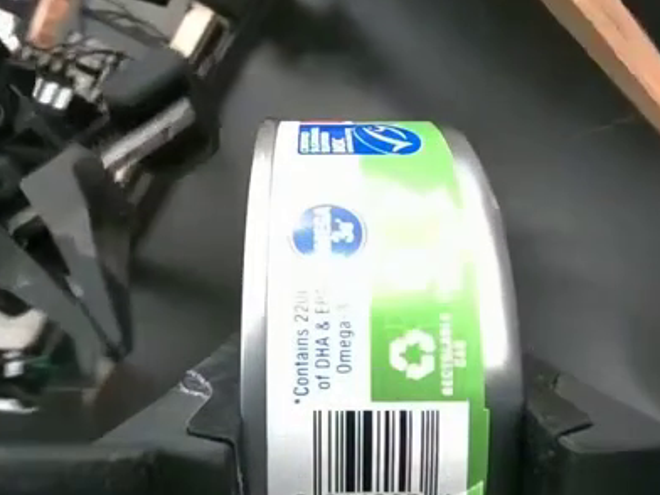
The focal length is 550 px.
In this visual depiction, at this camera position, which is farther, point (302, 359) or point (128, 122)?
point (128, 122)

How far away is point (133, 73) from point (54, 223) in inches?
2.98

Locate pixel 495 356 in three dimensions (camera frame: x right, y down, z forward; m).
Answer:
(0.021, 0.014, 0.071)

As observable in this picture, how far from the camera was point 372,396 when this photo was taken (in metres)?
0.069

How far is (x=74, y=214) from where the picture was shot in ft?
0.674

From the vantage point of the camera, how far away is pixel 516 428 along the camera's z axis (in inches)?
2.69

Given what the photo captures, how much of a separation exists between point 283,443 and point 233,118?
51.6 cm

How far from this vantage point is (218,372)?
0.075 metres

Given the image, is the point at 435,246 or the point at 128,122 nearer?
the point at 435,246

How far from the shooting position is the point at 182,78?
0.244 meters

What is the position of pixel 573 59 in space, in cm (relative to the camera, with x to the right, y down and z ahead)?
(13.1, -10.1, 29.7)

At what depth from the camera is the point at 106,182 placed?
226 mm

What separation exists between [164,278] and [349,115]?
0.287 m

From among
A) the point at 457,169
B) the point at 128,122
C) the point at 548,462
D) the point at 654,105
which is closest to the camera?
the point at 548,462

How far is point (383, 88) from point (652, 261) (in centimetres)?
22.1

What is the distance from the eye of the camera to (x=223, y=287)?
49.4 centimetres

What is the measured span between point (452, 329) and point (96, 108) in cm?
21.2

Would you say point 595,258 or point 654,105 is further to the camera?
point 595,258

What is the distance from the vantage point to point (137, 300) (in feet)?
2.042

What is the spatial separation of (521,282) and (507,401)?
235 millimetres

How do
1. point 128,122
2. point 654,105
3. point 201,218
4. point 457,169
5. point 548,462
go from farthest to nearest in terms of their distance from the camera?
point 201,218, point 128,122, point 654,105, point 457,169, point 548,462

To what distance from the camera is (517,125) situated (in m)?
0.312

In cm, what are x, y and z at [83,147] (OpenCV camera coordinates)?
(-9.7, -4.0, 21.3)
